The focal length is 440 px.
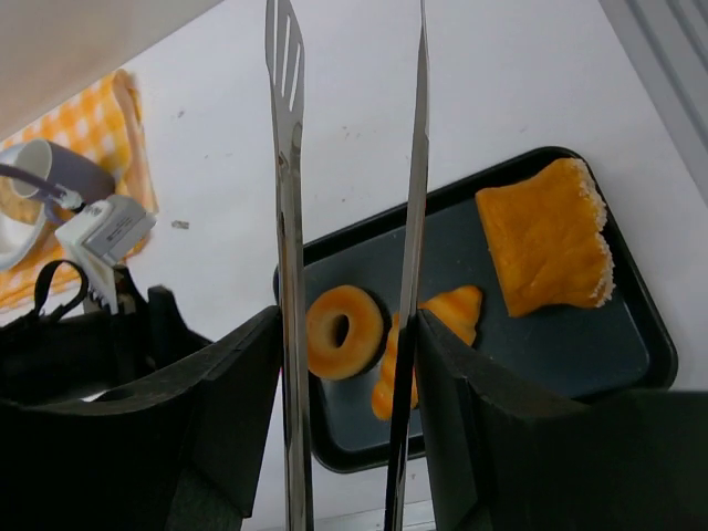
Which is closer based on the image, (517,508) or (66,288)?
(517,508)

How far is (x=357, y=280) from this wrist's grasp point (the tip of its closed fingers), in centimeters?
32.7

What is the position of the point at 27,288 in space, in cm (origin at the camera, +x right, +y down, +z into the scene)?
(-50.7, 3.9, 64.6)

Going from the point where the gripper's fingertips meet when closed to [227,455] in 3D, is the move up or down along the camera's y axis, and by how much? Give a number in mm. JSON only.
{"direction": "down", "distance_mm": 22}

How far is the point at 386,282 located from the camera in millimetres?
463

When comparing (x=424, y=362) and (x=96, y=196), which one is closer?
(x=424, y=362)

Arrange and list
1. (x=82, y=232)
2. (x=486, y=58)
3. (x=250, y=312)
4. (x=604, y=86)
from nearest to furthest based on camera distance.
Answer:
(x=82, y=232)
(x=604, y=86)
(x=486, y=58)
(x=250, y=312)

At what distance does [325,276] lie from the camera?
49.1 cm

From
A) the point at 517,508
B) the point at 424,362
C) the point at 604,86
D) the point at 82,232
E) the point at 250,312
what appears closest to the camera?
the point at 517,508

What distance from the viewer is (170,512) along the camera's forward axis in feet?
0.234

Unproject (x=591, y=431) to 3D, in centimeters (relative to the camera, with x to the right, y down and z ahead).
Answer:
(2.0, 1.5, 3.8)

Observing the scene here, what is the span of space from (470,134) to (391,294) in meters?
0.190

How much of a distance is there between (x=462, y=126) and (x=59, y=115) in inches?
25.41

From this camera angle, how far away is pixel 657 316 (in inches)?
13.85

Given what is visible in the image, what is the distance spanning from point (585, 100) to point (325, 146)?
0.283m

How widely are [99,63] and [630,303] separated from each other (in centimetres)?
79.0

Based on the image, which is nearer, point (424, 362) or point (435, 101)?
point (424, 362)

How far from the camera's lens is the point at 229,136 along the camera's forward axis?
1.904 feet

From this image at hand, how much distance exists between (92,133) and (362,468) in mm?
620

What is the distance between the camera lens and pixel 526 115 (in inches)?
17.42

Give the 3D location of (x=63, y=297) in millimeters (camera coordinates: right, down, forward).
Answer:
(-450, 52, 643)

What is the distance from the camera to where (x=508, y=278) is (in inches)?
12.51

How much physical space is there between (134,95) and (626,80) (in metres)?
0.659

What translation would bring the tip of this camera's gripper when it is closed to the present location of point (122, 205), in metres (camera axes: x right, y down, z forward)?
(-0.149, -0.056, 0.127)

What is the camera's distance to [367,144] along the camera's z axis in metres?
0.503

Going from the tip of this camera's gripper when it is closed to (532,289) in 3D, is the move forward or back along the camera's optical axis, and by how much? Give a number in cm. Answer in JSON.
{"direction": "forward", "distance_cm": 17.0}

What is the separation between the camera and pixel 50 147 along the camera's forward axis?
0.551 m
